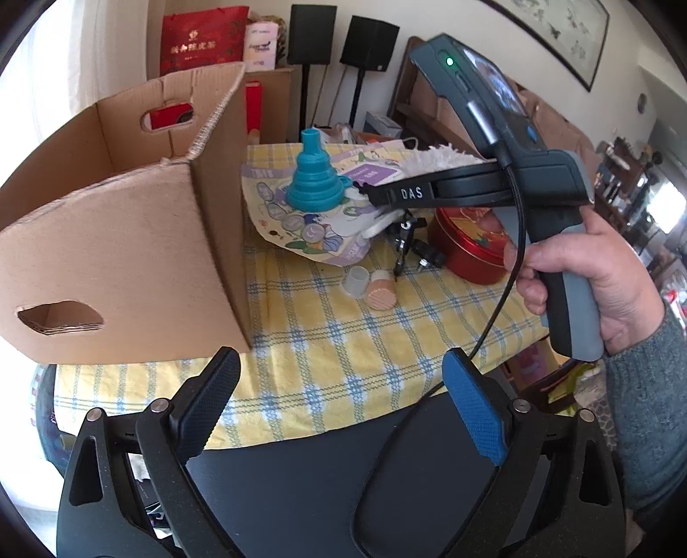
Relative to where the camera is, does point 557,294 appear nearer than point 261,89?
Yes

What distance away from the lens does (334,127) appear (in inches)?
29.96

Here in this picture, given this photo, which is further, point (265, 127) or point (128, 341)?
point (265, 127)

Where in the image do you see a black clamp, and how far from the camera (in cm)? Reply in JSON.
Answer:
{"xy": [428, 253], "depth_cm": 23.5}

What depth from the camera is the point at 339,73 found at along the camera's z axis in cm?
85.4

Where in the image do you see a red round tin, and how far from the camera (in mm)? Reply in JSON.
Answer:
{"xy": [468, 245], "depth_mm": 228}

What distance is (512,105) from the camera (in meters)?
0.094

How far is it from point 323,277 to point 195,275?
13.7 cm

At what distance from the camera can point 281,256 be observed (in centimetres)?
23.5

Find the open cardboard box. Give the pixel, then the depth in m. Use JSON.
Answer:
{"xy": [129, 241], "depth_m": 0.074}

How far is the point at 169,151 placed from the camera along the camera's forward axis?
317 millimetres

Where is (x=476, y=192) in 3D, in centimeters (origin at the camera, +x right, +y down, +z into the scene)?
(6.9, -4.2, 11.5)

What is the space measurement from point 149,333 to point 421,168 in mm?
303

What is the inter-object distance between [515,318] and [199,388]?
0.277 m

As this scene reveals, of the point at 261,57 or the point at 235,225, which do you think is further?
the point at 261,57

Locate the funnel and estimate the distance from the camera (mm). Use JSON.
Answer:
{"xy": [316, 180], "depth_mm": 229}

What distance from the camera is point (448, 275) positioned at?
0.834 feet

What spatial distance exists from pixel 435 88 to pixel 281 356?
19.4cm

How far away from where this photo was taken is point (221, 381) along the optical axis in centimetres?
9.0

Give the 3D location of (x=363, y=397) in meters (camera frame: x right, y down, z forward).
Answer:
(0.016, 0.082, 0.164)

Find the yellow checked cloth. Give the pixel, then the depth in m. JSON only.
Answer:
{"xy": [344, 344], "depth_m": 0.190}

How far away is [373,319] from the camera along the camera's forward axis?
20.7 centimetres
